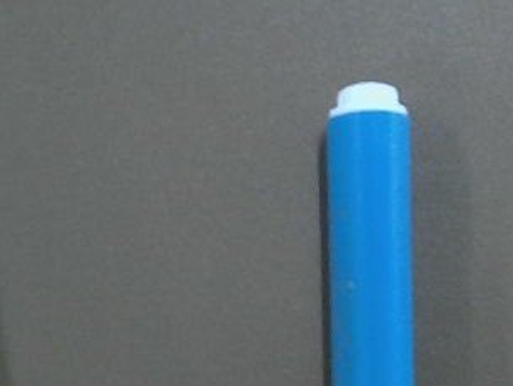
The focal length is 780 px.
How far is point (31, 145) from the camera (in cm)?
15.3
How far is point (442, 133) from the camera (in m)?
0.15
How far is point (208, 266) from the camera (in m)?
0.15
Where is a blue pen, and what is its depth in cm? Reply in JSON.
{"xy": [367, 124], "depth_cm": 13.3}
